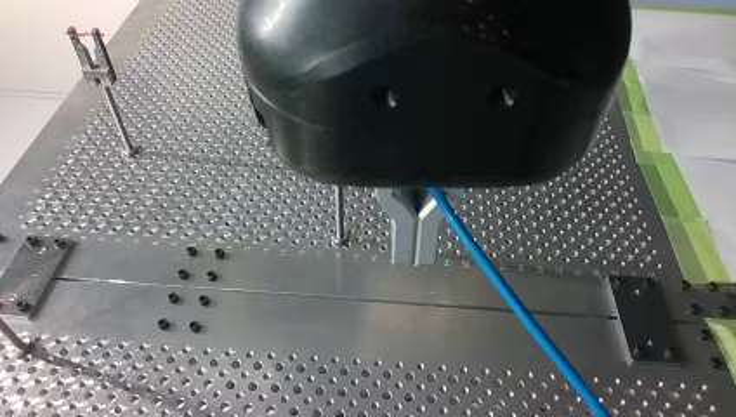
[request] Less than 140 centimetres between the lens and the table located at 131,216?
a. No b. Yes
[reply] b
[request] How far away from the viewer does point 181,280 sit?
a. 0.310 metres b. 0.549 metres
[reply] b
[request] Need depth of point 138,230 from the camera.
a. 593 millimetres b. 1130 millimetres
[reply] a
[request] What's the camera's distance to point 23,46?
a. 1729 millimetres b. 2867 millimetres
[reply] a
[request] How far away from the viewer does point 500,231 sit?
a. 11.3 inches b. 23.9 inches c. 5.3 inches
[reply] b
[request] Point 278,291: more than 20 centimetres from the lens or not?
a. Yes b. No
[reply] a
